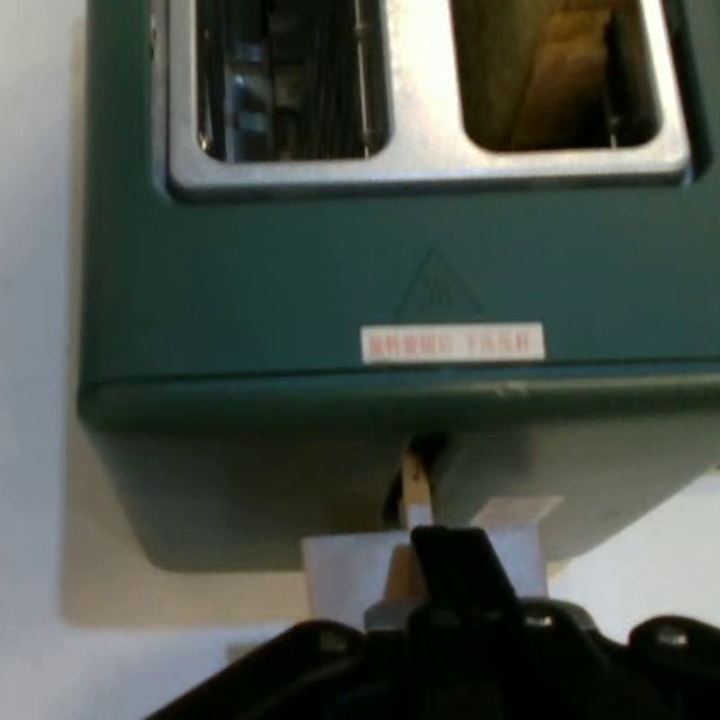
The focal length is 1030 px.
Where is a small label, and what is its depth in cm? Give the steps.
Location: (412, 342)
Endpoints: (362, 345), (544, 342)
Span in pixels = sqrt((544 - 362)^2 + (345 - 342)^2) = 182 px
True span ≈ 3.0 cm
Depth = focal length * true span / span in pixels = 1030 * 3.0 / 182 = 17.0 cm
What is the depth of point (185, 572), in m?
0.316
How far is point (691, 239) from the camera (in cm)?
18.0
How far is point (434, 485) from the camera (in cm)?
21.4
